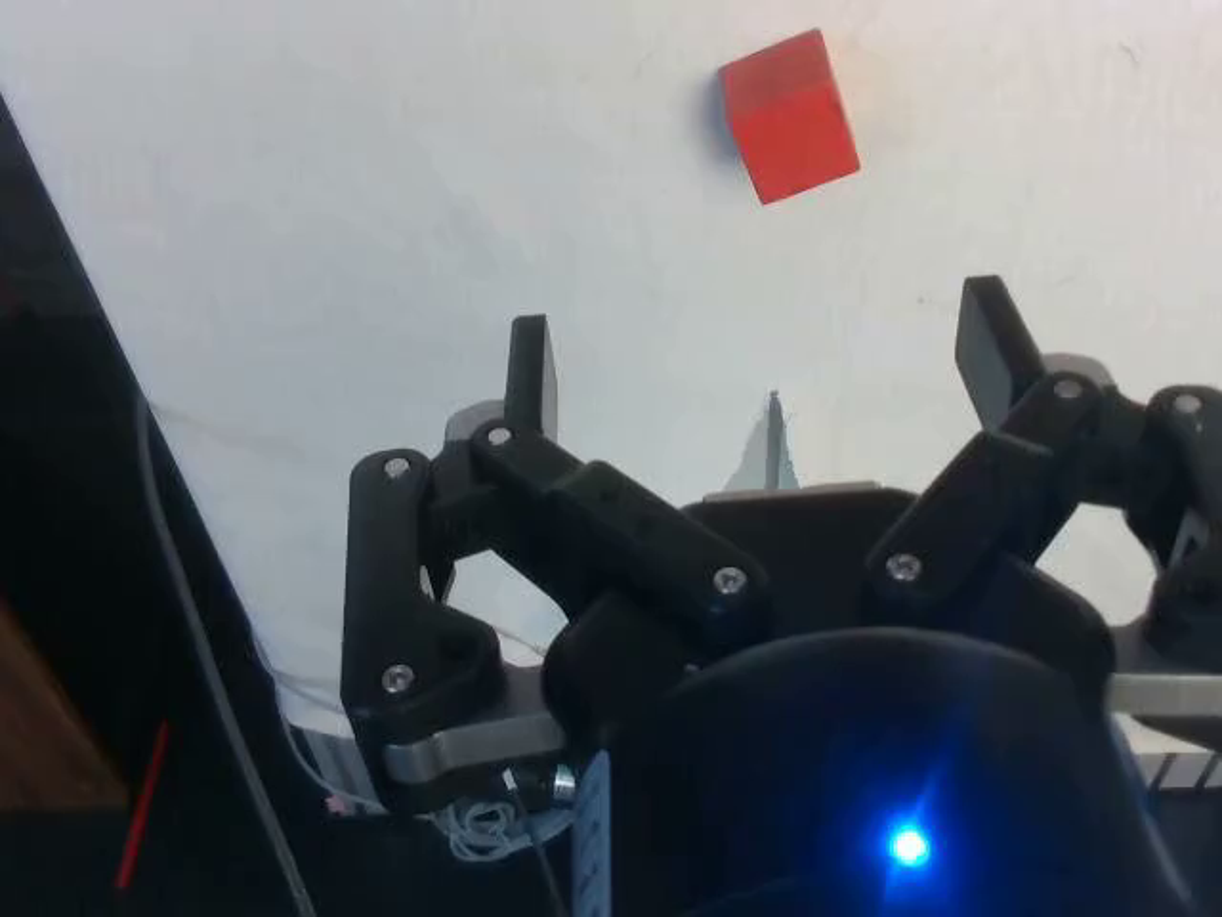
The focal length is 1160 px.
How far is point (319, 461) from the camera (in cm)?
74.7
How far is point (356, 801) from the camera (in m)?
1.072
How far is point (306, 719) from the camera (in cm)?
95.6
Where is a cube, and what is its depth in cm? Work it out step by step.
Pixel: (791, 119)
Endpoints: (763, 51), (813, 189)
Size in pixels = sqrt((813 - 763)^2 + (189 - 51)^2) = 147 px
Real size ≈ 6.8 cm
Depth = focal length * real size / size in pixels = 1160 * 6.8 / 147 = 53.7 cm
